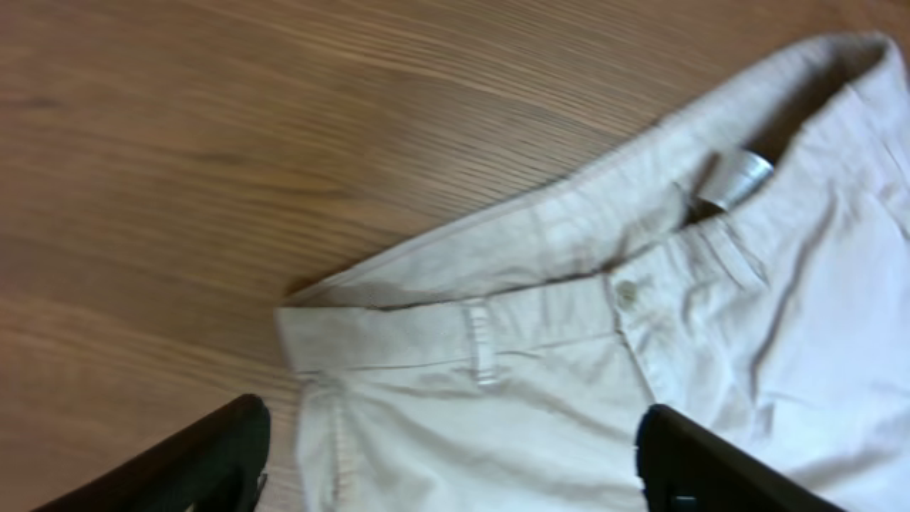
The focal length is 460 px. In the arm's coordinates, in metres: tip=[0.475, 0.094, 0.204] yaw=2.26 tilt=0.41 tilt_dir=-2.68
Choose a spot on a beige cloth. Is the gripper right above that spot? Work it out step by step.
Beige cloth: at (491, 347)
Spot straight below the gripper: (424, 289)
Offset right in the picture ≈ 0.045 m
Offset up in the picture ≈ -0.040 m
Picture right, in the arm's axes = (cos(yaw), sin(yaw)) = (cos(2.26), sin(2.26)) = (-0.636, 0.772)
Picture up, in the arm's axes = (-sin(yaw), cos(yaw)) = (-0.772, -0.636)
Move = offset right × picture right + offset up × picture up = 0.045 × (-0.636, 0.772) + (-0.040) × (-0.772, -0.636) = (0.002, 0.060) m
New position = tip + move = (0.475, 0.094) + (0.002, 0.060) = (0.477, 0.154) m
Distance to move = √(0.002² + 0.060²) = 0.060 m
Lined up (within 0.02 m)? 0.060 ≥ 0.02, so no
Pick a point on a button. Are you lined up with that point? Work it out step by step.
Button: at (627, 290)
Spot straight below the gripper: (424, 289)
Offset right in the picture ≈ 0.139 m
Offset up in the picture ≈ -0.001 m
Picture right, in the arm's axes = (cos(yaw), sin(yaw)) = (cos(2.26), sin(2.26)) = (-0.636, 0.772)
Picture up, in the arm's axes = (-sin(yaw), cos(yaw)) = (-0.772, -0.636)
Move = offset right × picture right + offset up × picture up = 0.139 × (-0.636, 0.772) + (-0.001) × (-0.772, -0.636) = (-0.088, 0.108) m
New position = tip + move = (0.475, 0.094) + (-0.088, 0.108) = (0.387, 0.202) m
Distance to move = √((-0.088)² + 0.108²) = 0.139 m
Lined up (within 0.02 m)? 0.139 ≥ 0.02, so no
